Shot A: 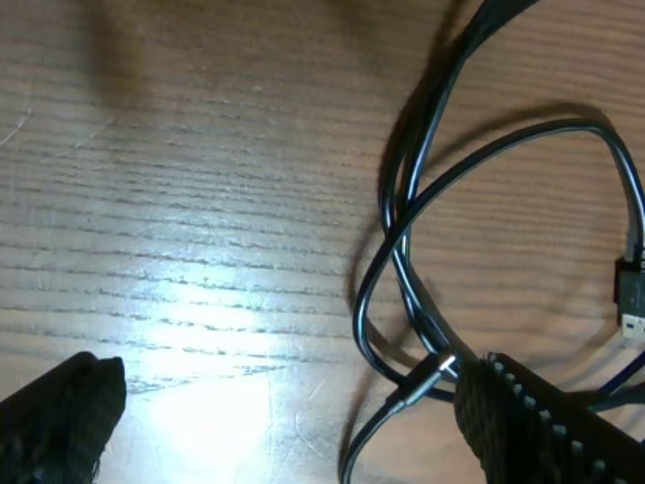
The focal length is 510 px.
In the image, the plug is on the right.
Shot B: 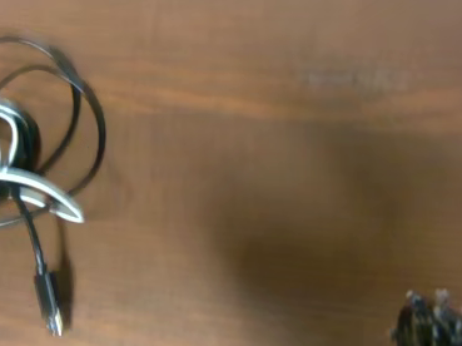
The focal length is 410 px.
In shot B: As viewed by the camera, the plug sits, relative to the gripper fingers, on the left.
